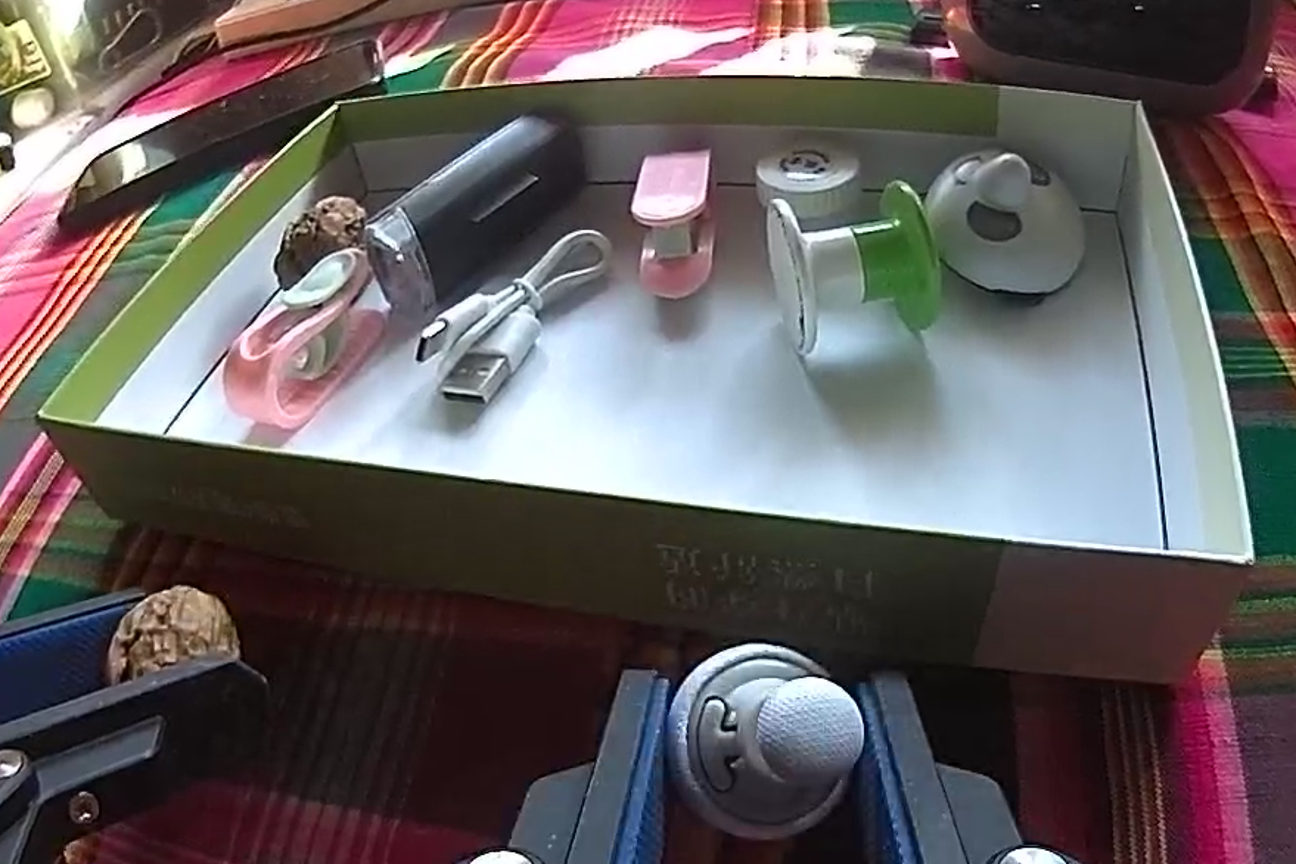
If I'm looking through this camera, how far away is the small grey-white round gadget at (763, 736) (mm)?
That's 106mm.

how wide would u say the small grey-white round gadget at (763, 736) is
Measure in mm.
Somewhere near 24mm.

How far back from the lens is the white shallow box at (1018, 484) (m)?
It's roughly 0.17m from the lens.

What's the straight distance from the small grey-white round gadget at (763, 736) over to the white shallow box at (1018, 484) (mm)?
It's about 84mm.

